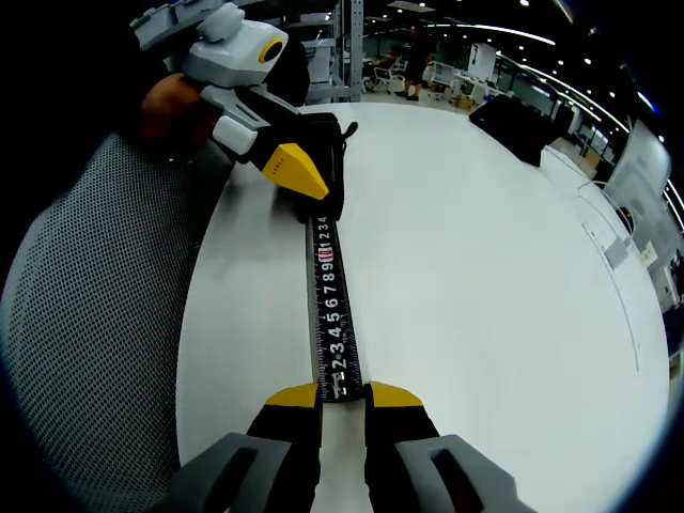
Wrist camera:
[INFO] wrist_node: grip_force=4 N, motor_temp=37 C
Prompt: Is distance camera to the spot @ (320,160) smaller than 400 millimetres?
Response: yes

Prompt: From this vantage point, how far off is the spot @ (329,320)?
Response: 131 millimetres

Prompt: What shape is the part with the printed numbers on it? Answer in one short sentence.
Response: It is a long, narrow, straight strip.

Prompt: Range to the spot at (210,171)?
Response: 245 millimetres

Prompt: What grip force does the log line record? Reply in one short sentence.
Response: The log line records a grip force of 4 N.

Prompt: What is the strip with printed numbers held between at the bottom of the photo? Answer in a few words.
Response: Two yellow-tipped gripper fingers

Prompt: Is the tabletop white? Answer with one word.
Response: Yes

